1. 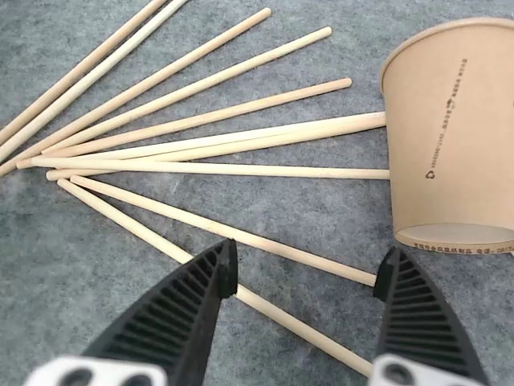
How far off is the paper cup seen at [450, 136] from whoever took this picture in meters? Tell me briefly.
Looks like 0.139 meters.
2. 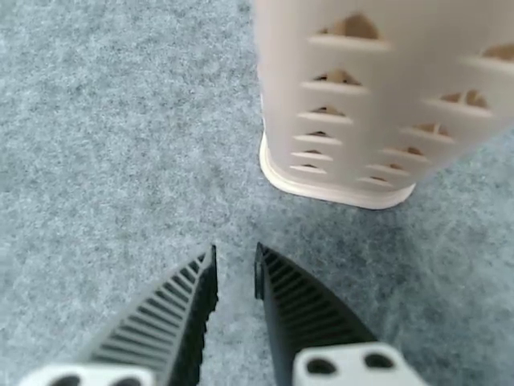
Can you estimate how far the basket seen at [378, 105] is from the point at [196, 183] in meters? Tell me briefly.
approx 0.092 meters
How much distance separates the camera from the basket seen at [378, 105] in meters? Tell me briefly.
I'd estimate 0.079 meters.
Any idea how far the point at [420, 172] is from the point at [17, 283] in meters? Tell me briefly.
0.157 meters or so.
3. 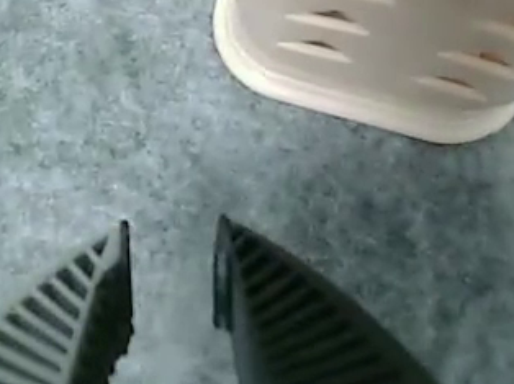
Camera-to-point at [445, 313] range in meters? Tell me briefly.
Maybe 0.154 meters.
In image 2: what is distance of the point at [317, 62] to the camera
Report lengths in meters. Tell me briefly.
The depth is 0.069 meters.
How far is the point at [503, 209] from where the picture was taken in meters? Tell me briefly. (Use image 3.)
0.156 meters.
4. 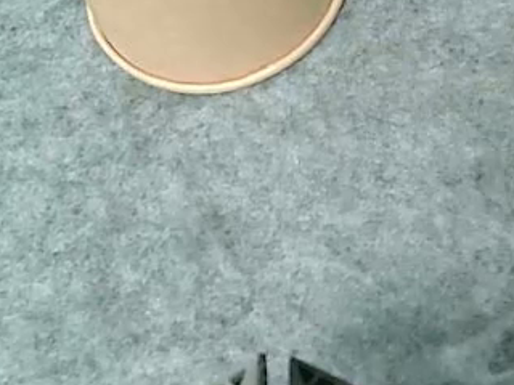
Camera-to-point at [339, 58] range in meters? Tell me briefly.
0.155 meters.
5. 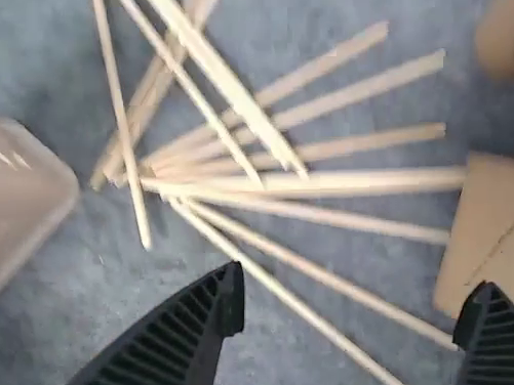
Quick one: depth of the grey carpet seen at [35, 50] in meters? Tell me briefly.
The depth is 0.292 meters.
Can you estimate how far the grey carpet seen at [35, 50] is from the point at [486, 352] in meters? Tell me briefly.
Around 0.295 meters.
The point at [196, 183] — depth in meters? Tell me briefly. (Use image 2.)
0.155 meters, roughly.
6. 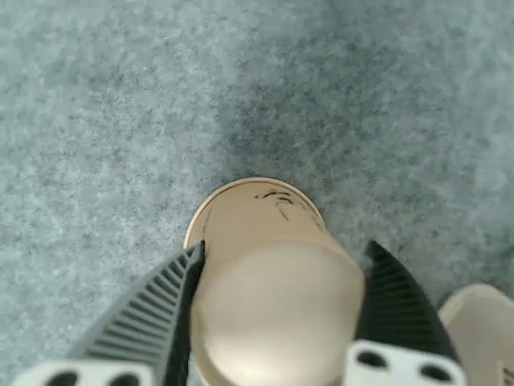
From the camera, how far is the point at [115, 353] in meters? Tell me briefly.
Its depth is about 0.082 meters.
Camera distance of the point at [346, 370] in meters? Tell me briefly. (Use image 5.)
The camera is 0.282 meters from the point at [346, 370].
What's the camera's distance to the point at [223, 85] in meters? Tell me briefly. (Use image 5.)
Estimated at 0.285 meters.
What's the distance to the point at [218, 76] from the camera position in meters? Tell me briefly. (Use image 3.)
Its depth is about 0.150 meters.
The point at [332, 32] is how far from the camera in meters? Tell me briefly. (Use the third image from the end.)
Roughly 0.157 meters from the viewpoint.
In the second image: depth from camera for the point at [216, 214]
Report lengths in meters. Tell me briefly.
I'd say 0.152 meters.
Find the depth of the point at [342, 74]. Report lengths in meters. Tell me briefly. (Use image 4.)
It's roughly 0.153 meters from the lens.
